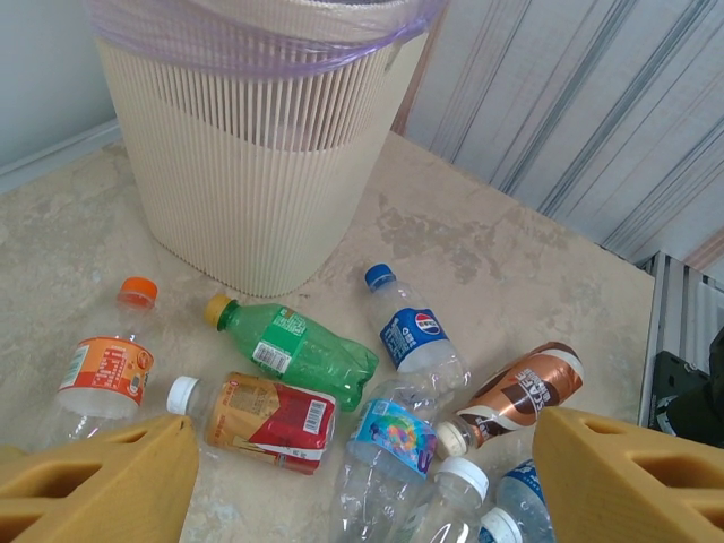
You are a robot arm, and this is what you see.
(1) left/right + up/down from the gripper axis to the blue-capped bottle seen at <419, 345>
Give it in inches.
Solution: 2 inches to the right; 7 inches down
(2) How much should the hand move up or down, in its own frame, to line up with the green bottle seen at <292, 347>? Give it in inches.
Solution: 6 inches down
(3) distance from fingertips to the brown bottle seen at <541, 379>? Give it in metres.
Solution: Approx. 0.36 metres
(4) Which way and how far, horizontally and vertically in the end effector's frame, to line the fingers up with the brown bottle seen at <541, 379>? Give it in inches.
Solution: 7 inches to the right; 8 inches down
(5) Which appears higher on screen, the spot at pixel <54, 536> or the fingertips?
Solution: The fingertips
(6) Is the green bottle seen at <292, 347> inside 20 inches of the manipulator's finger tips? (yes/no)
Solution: Yes
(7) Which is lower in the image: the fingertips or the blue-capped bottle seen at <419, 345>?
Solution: The fingertips
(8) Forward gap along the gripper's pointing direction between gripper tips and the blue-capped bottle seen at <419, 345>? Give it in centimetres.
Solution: Approx. 27 centimetres
